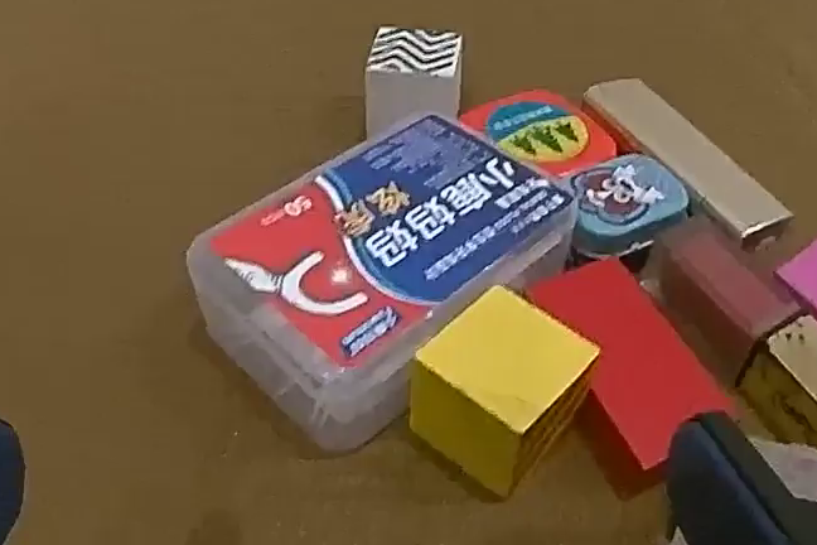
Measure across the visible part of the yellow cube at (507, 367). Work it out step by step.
Physical size ≈ 4.0 cm
Edge pixels: (443, 454), (547, 315)
Size in the image = √((547 - 443)² + (454 - 315)²) = 174 px
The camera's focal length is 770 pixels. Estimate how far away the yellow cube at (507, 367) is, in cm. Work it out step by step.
Depth = focal length · physical size / size in the image = 770 · 4.0 / 174 = 17.7 cm
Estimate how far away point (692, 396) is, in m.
0.172
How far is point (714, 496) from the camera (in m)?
0.087
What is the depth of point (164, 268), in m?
0.225
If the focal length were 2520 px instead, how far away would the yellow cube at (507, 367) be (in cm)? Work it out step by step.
Depth = focal length · physical size / size in the image = 2520 · 4.0 / 174 = 57.9 cm
